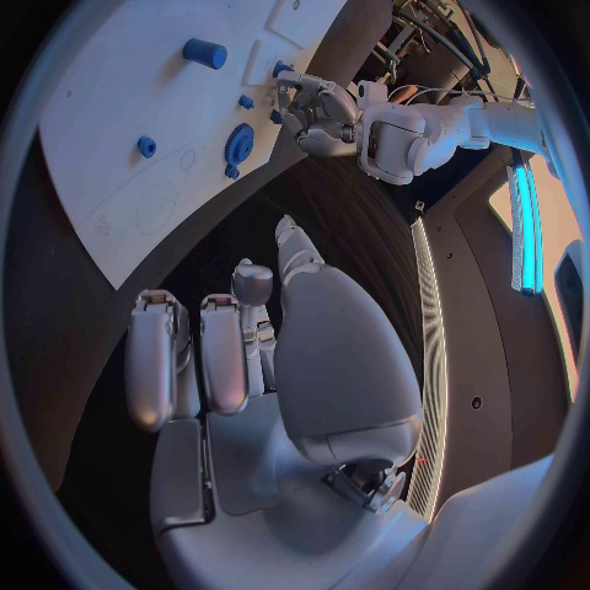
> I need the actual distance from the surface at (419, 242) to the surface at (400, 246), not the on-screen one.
Going straight from the surface at (419, 242) to the surface at (400, 246) covers 0.89 m.
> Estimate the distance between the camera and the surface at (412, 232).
The z-distance from the camera to the surface at (412, 232) is 2.38 m.
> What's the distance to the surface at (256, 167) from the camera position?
The distance from the camera to the surface at (256, 167) is 0.33 m.
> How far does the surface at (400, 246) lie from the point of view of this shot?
The camera depth at the surface at (400, 246) is 1.65 m.
